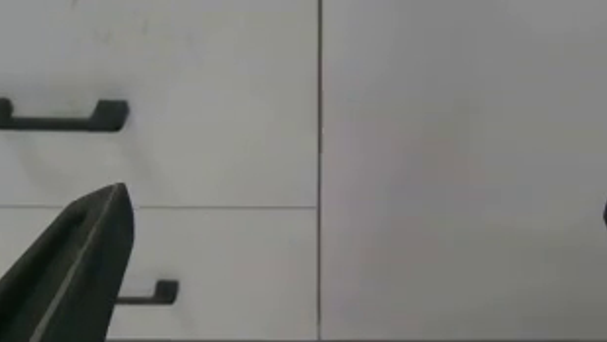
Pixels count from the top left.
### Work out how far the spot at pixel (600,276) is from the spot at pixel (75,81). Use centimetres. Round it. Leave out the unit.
52

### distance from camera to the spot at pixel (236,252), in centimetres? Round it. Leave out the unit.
60

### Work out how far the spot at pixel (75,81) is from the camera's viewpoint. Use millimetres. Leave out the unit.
461

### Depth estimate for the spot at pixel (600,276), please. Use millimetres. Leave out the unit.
629

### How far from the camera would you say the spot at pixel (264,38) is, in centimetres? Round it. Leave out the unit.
43

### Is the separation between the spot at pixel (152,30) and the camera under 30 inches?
yes

